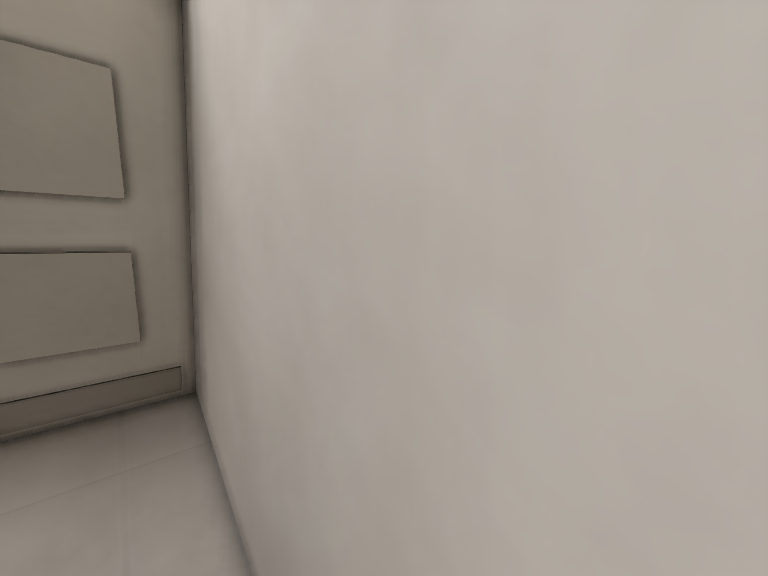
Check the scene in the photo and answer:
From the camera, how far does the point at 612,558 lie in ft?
0.317

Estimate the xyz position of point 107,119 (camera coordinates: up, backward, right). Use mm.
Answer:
(273, -509, -447)

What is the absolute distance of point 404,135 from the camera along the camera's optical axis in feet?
0.489

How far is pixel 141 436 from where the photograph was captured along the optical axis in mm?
666

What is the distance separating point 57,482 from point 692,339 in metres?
0.877

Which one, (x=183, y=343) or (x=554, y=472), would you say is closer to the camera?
(x=554, y=472)

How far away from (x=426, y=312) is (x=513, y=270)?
0.048 meters

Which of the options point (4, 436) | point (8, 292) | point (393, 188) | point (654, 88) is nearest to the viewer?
point (654, 88)

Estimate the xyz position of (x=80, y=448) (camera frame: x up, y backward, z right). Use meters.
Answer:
(-0.316, -0.619, -0.598)

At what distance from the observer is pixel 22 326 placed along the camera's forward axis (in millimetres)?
547

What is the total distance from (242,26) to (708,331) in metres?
0.411

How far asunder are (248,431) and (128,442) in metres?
0.426

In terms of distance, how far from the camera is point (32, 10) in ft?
1.414

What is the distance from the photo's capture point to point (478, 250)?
12.3cm

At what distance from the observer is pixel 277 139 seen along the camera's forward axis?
0.265 m

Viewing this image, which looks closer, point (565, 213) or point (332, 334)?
point (565, 213)

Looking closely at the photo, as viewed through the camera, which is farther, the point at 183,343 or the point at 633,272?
the point at 183,343

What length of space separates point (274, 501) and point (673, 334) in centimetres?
42.0

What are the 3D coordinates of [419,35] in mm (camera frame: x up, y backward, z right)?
(110, -137, 15)

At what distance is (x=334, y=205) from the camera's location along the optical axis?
0.668 ft

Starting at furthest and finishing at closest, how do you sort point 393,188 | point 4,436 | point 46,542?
point 4,436
point 46,542
point 393,188

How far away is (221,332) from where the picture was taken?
1.660 ft

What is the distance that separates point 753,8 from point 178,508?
797mm
